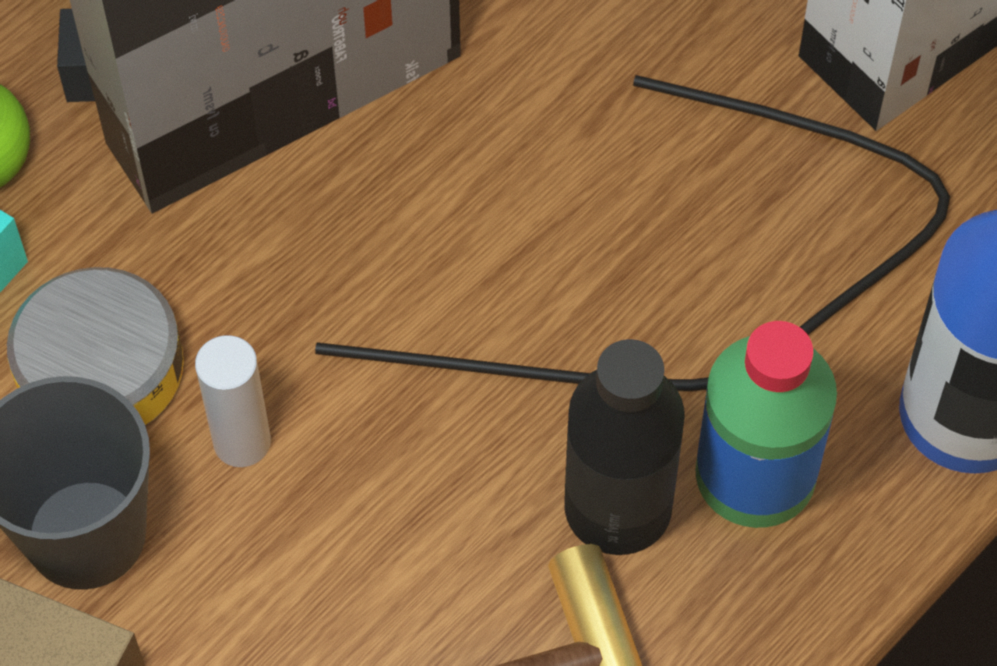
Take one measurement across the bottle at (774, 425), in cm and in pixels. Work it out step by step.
True span ≈ 5.9 cm
Endpoints: (703, 413), (827, 434)
Span in pixels = sqrt((827 - 703)^2 + (434 - 413)^2) = 126 px
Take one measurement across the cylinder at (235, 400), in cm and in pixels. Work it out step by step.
True span ≈ 2.8 cm
Endpoints: (205, 407), (263, 395)
Span in pixels = sqrt((263 - 205)^2 + (407 - 395)^2) = 59 px
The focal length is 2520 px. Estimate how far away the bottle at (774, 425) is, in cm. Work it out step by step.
Depth = focal length * true span / span in pixels = 2520 * 5.9 / 126 = 118.0 cm
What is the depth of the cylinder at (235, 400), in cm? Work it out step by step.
Depth = focal length * true span / span in pixels = 2520 * 2.8 / 59 = 119.6 cm
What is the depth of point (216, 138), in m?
1.31
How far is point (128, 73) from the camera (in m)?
1.22
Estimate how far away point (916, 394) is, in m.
1.23
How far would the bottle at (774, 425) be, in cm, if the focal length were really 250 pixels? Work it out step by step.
Depth = focal length * true span / span in pixels = 250 * 5.9 / 126 = 11.7 cm
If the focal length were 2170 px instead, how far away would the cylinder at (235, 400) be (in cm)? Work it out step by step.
Depth = focal length * true span / span in pixels = 2170 * 2.8 / 59 = 103.0 cm
